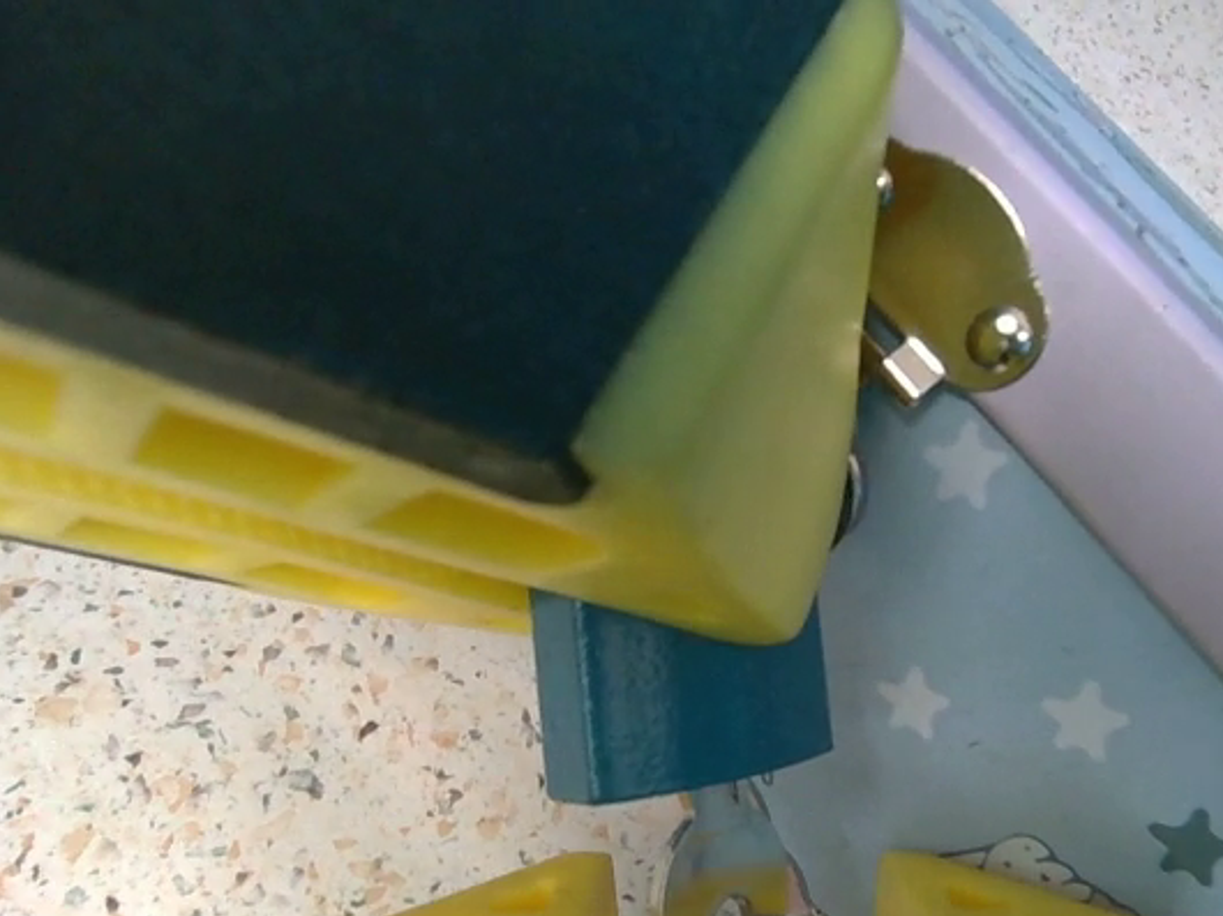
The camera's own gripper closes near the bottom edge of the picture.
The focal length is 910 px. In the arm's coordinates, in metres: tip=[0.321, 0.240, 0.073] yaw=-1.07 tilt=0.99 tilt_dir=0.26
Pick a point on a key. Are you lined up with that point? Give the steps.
Key: pixel (725, 896)
Where the gripper would land if it went straight down: (746, 898)
Offset right in the picture ~ -0.007 m
Offset up in the picture ~ -0.002 m
Picture right, in the arm's axes = (cos(yaw), sin(yaw)) = (cos(-1.07), sin(-1.07)) = (0.480, -0.877)
Picture up, in the arm's axes = (-sin(yaw), cos(yaw)) = (0.877, 0.480)
Move = offset right * picture right + offset up * picture up = -0.007 * (0.480, -0.877) + (-0.002) * (0.877, 0.480) = (-0.005, 0.005) m
Target = tip + move = (0.321, 0.240) + (-0.005, 0.005) = (0.316, 0.245) m
Distance to move = sqrt((-0.005)**2 + 0.005**2) = 0.007 m
Lined up (within 0.02 m)? 0.007 < 0.02, so yes
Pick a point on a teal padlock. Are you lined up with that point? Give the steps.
Teal padlock: pixel (672, 704)
Where the gripper would land if it went straight down: (746, 898)
Offset right in the picture ~ -0.018 m
Offset up in the picture ~ 0.007 m
Picture right, in the arm's axes = (cos(yaw), sin(yaw)) = (cos(-1.07), sin(-1.07)) = (0.480, -0.877)
Picture up, in the arm's axes = (-sin(yaw), cos(yaw)) = (0.877, 0.480)
Move = offset right * picture right + offset up * picture up = -0.018 * (0.480, -0.877) + 0.007 * (0.877, 0.480) = (-0.003, 0.019) m
Target = tip + move = (0.321, 0.240) + (-0.003, 0.019) = (0.318, 0.259) m
Distance to move = sqrt((-0.003)**2 + 0.019**2) = 0.019 m
Lined up (within 0.02 m)? 0.019 < 0.02, so yes
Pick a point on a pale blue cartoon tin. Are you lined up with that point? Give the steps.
Pale blue cartoon tin: pixel (1030, 624)
Where the gripper would land if it went straight down: (746, 898)
Offset right in the picture ~ 0.017 m
Offset up in the picture ~ 0.021 m
Picture right, in the arm's axes = (cos(yaw), sin(yaw)) = (cos(-1.07), sin(-1.07)) = (0.480, -0.877)
Picture up, in the arm's axes = (-sin(yaw), cos(yaw)) = (0.877, 0.480)
Move = offset right * picture right + offset up * picture up = 0.017 * (0.480, -0.877) + 0.021 * (0.877, 0.480) = (0.027, -0.005) m
Target = tip + move = (0.321, 0.240) + (0.027, -0.005) = (0.348, 0.235) m
Distance to move = sqrt(0.027**2 + (-0.005)**2) = 0.027 m
Lined up (within 0.02 m)? 0.027 >= 0.02, so no
